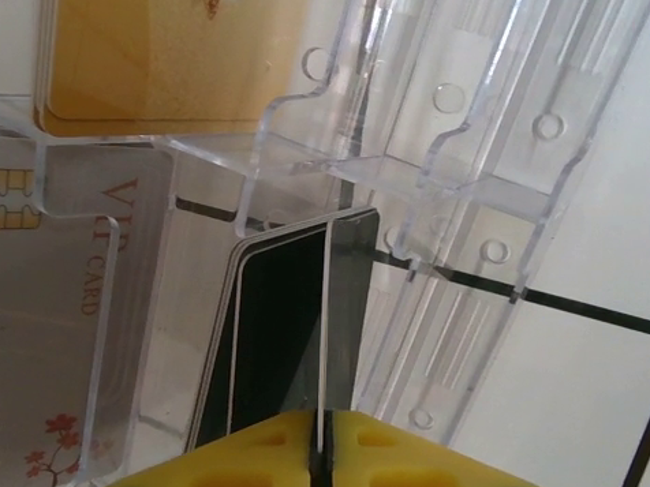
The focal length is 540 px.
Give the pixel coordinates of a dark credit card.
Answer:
(291, 321)

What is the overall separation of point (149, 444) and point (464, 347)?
0.146 metres

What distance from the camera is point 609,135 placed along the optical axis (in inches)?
5.34

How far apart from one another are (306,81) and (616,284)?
0.104 meters

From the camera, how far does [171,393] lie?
0.717 ft

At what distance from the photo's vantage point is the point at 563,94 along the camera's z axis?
0.448ft

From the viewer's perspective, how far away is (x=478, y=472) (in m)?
0.070

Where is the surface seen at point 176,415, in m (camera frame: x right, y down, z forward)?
(-0.061, 0.071, 0.220)

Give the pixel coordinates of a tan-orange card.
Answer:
[168,19]

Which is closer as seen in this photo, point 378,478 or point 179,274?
point 378,478

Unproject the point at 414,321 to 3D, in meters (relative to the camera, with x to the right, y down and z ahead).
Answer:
(0.028, 0.024, 0.169)

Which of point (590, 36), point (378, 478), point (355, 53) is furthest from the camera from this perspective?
point (355, 53)

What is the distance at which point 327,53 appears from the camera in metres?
0.157

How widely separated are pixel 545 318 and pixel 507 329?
1.1 cm

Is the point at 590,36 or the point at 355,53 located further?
the point at 355,53

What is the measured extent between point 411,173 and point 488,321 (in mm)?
49

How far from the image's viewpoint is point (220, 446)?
3.01 inches

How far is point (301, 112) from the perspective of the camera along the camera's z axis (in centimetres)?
16.5

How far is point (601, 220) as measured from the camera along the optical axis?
142 millimetres
